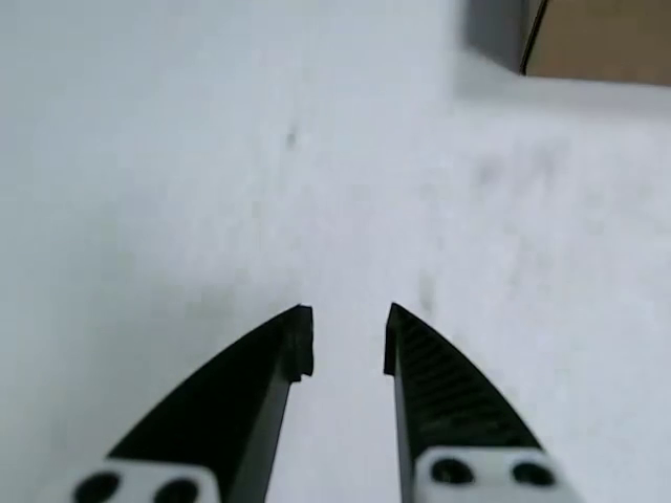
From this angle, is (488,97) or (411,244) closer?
(411,244)

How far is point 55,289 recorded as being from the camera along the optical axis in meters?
0.22

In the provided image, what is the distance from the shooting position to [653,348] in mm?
180

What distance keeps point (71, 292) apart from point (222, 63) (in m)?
0.15

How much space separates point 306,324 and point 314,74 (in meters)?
0.17

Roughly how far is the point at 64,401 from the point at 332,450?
0.370 feet

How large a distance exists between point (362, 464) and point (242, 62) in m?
0.21

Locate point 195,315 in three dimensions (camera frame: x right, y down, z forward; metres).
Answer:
(-0.060, 0.028, 0.205)

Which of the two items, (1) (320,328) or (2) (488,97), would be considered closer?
(1) (320,328)

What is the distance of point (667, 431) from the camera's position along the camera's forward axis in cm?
16.8

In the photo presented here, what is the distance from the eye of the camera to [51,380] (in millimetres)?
200

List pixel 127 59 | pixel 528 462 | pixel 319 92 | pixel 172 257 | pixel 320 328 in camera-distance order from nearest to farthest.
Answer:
pixel 528 462, pixel 320 328, pixel 172 257, pixel 319 92, pixel 127 59

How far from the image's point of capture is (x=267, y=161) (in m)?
0.23

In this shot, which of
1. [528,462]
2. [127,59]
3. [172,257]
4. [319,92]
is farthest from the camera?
[127,59]

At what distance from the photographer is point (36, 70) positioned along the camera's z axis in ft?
0.93

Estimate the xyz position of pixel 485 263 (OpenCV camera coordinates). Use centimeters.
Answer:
(6.4, 0.5, 20.1)

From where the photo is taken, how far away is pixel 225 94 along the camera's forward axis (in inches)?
10.13

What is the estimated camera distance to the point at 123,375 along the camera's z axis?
19.7 cm

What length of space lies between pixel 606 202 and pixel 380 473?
14.8 cm

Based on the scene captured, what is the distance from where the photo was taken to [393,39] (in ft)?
0.86

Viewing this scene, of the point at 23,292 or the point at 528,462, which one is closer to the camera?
the point at 528,462

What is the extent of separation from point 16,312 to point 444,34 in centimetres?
25.5

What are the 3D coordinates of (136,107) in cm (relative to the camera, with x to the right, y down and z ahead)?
(-10.9, -7.9, 26.0)
